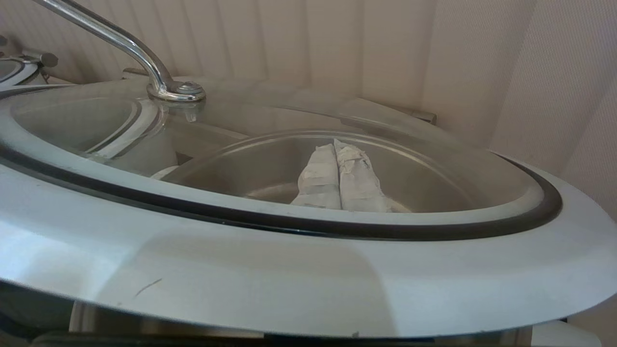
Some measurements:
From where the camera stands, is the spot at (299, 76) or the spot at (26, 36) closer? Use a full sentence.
Between the spot at (299, 76) and the spot at (26, 36), the one closer to the camera is the spot at (299, 76).
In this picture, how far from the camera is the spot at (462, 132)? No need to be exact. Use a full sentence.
Looking through the camera, the spot at (462, 132) is about 345 mm away.
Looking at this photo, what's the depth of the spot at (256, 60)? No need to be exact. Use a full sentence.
The spot at (256, 60) is at a depth of 462 mm.
